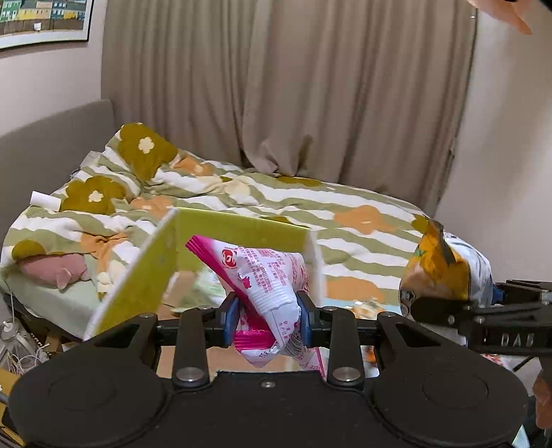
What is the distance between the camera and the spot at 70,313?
Approx. 23.6 inches.
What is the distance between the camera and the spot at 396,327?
Approx. 3.4 inches.
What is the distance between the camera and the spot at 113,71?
Approx. 47.0 inches.
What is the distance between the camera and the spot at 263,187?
Approx. 48.5 inches.
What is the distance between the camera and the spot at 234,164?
Approx. 60.8 inches.
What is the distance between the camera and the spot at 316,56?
Approx. 44.5 inches.
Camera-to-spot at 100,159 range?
Approx. 41.5 inches.
